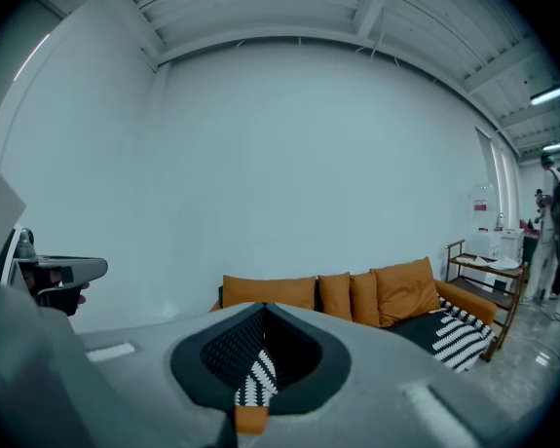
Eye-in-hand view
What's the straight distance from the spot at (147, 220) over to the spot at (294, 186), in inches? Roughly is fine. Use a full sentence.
The actual distance between the spot at (147, 220) and the spot at (294, 186) is close to 42 inches.

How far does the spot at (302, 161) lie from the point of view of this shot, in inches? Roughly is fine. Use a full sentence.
The camera is separated from the spot at (302, 161) by 35 inches.

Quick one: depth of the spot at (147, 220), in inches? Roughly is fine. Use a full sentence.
Seen from the camera, the spot at (147, 220) lies at a depth of 33 inches.

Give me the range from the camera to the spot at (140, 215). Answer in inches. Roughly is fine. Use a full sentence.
From where the picture was taken, the spot at (140, 215) is about 33 inches away.

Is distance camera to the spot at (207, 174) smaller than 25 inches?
no

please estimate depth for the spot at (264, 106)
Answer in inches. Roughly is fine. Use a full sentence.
Along the camera's viewing axis, the spot at (264, 106) is 35 inches out.

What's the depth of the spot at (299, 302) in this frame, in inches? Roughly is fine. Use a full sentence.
From the lens, the spot at (299, 302) is about 28 inches away.

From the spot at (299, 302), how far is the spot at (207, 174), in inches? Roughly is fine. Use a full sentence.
Measured point to point, the spot at (299, 302) and the spot at (207, 174) are 37 inches apart.

